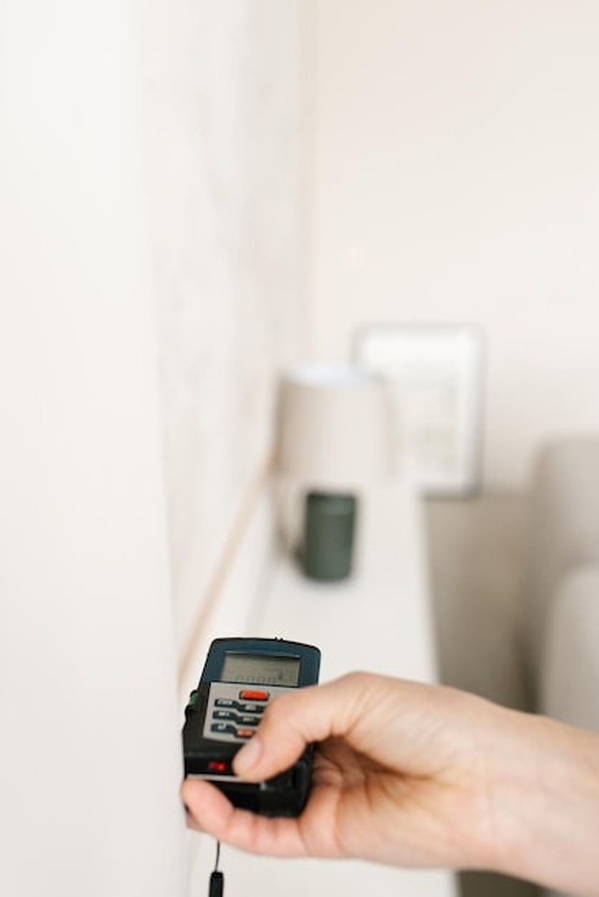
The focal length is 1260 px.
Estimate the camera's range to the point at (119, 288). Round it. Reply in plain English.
In this image, the depth of the point at (119, 288) is roughly 21 in.

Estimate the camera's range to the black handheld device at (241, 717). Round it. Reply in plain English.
In this image, the depth of the black handheld device at (241, 717) is roughly 25 in.

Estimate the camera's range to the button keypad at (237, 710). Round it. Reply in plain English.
In this image, the depth of the button keypad at (237, 710) is roughly 25 in.

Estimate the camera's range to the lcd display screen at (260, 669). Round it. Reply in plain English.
In this image, the depth of the lcd display screen at (260, 669) is roughly 26 in.

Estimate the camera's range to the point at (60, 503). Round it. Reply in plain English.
In this image, the depth of the point at (60, 503) is roughly 20 in.

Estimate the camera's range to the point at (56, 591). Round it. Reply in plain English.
In this image, the depth of the point at (56, 591) is roughly 20 in.

